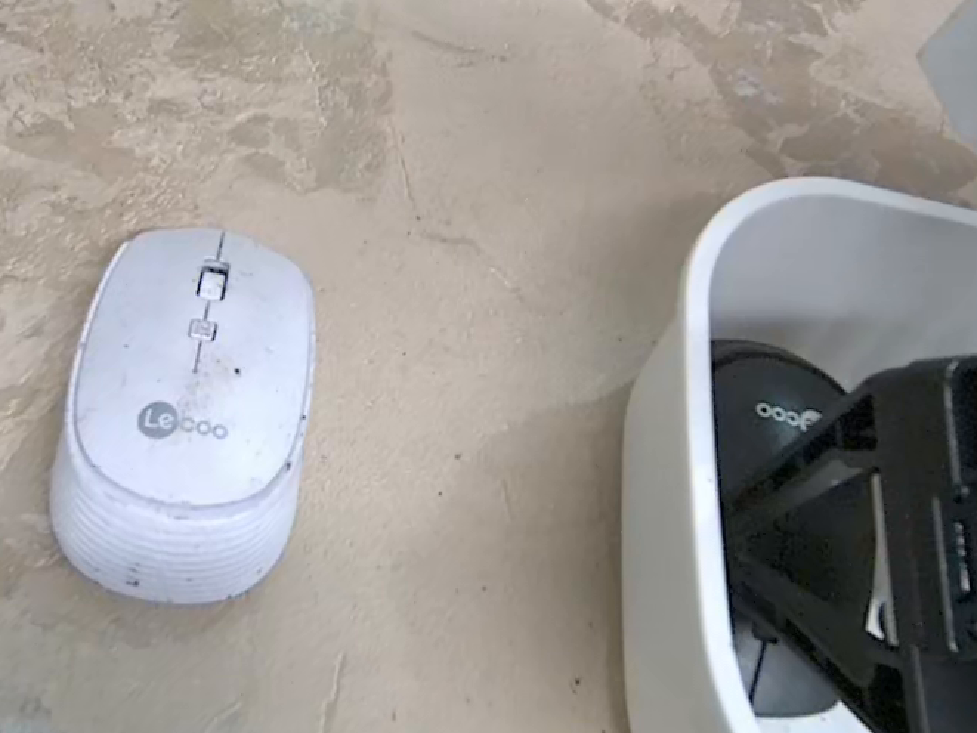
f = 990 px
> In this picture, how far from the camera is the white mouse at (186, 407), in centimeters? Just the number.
22.5
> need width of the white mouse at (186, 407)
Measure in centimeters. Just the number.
5.4
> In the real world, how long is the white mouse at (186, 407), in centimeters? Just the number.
9.2
